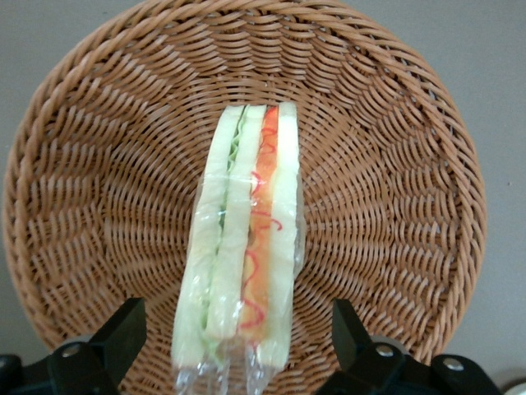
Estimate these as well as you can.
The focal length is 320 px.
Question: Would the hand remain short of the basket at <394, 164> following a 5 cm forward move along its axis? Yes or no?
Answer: yes

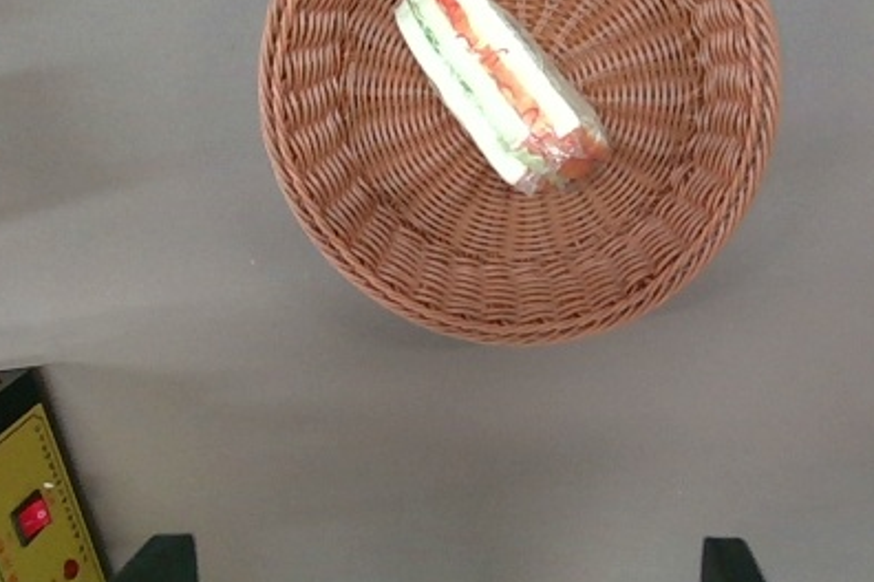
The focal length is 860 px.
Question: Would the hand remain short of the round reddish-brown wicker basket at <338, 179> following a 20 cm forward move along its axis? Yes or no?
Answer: yes

